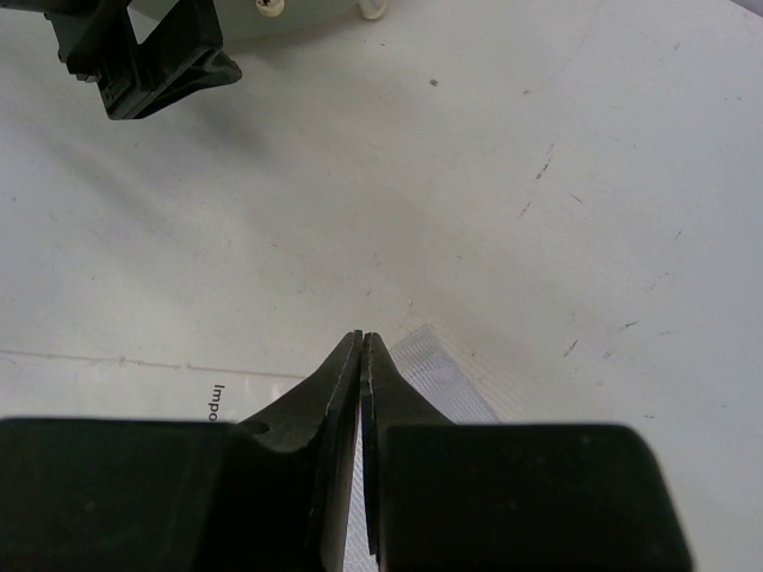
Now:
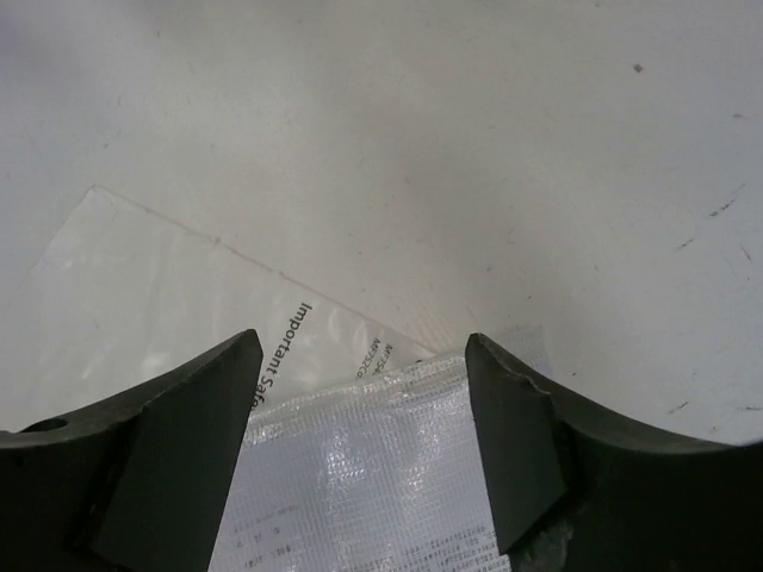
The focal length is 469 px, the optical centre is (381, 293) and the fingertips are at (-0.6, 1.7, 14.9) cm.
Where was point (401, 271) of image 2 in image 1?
[294, 323]
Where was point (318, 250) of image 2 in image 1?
[215, 334]
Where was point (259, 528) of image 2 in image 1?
out of view
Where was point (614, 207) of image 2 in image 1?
[456, 201]
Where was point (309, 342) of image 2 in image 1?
[232, 416]
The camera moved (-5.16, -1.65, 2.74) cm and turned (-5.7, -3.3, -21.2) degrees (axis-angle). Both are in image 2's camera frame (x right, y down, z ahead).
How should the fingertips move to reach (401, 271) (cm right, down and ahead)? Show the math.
Same point in image 1: (294, 323)
Lens distortion: small
Without the rotation = (294, 323) rotated by (5.7, 3.3, 21.2) degrees = (325, 249)
Disparity in x = 325 − 401 = -76 px
Pixels from centre = 325 − 381 = -56 px
Depth = (focal length × move right − pixels from centre × move ahead) ÷ disparity = (469 × (-5.16) − (-56) × 2.74) ÷ (-76) = (-2420.04 − (-153.44)) ÷ (-76) = -2266.6 ÷ (-76) = 29.8 cm
Right of the camera = (x − centre x) × depth ÷ focal length = (401 − 381) × 29.8 ÷ 469 = 1.3 cm
Down from the camera = (y − centre y) × depth ÷ focal length = (271 − 293) × 29.8 ÷ 469 = -1.4 cm
From the fingertips = (right, down, depth) − fingertips = (1.3, -1.4, 29.8) − (-0.6, 1.7, 14.9) = (1.9, -3.1, 14.9) cm
If I closed now, would that point be between the fingertips? no
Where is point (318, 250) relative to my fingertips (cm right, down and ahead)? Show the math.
Same point in image 1: (215, 334)
Lens distortion: small
Without the rotation = (215, 334) rotated by (5.7, 3.3, 21.2) degrees = (249, 231)
Disparity in x = 249 − 318 = -69 px
Pixels from centre = 249 − 381 = -132 px
Depth = (focal length × move right − pixels from centre × move ahead) ÷ disparity = (469 × (-5.16) − (-132) × 2.74) ÷ (-69) = (-2420.04 − (-361.68)) ÷ (-69) = -2058.36 ÷ (-69) = 29.8 cm
Right of the camera = (x − centre x) × depth ÷ focal length = (318 − 381) × 29.8 ÷ 469 = -4.0 cm
Down from the camera = (y − centre y) × depth ÷ focal length = (250 − 293) × 29.8 ÷ 469 = -2.7 cm
From the fingertips = (right, down, depth) − fingertips = (-4.0, -2.7, 29.8) − (-0.6, 1.7, 14.9) = (-3.4, -4.4, 14.9) cm
If I closed now, would that point be between the fingertips? no
